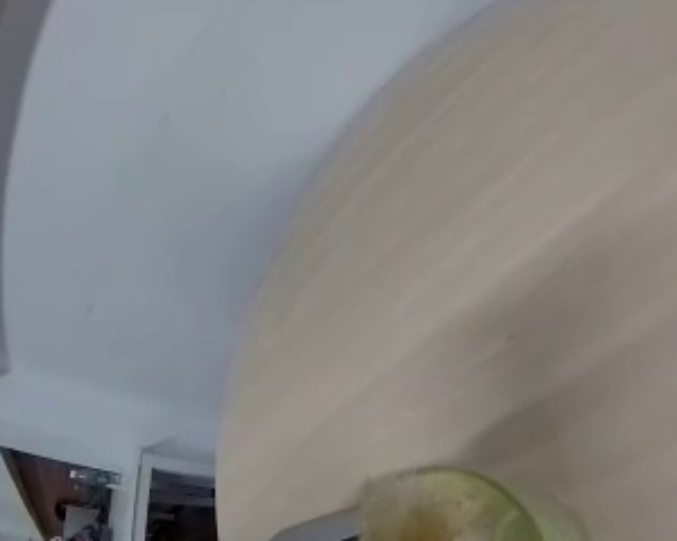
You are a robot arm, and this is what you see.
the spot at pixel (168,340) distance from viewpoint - 38.4 inches
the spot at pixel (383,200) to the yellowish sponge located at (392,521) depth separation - 14.0 inches
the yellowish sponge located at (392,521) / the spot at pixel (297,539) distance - 3.7 inches
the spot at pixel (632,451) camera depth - 4.5 inches
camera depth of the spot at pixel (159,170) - 26.4 inches
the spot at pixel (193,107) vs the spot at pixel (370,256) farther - the spot at pixel (193,107)
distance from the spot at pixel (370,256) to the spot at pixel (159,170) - 20.0 inches
